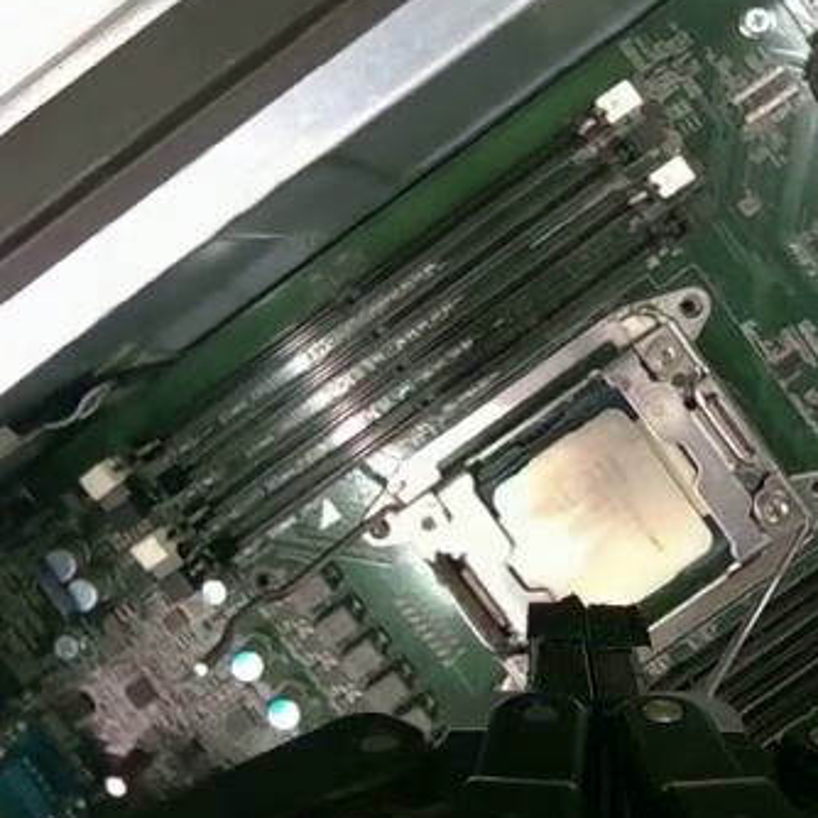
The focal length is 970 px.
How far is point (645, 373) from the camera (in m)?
0.233
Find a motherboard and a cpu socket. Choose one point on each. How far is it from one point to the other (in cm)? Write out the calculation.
Motherboard: at (743, 309), depth ~ 23.9 cm
Cpu socket: at (613, 481), depth ~ 23.3 cm
Difference across the image ~ 5.2 cm
Depth difference = 23.9 - 23.3 = 0.6 cm
Distance = sqrt(difference across the image**2 + depth difference**2) = sqrt(5.2**2 + 0.6**2) = 5.2 cm
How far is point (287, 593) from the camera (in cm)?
24.1
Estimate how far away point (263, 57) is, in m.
0.088
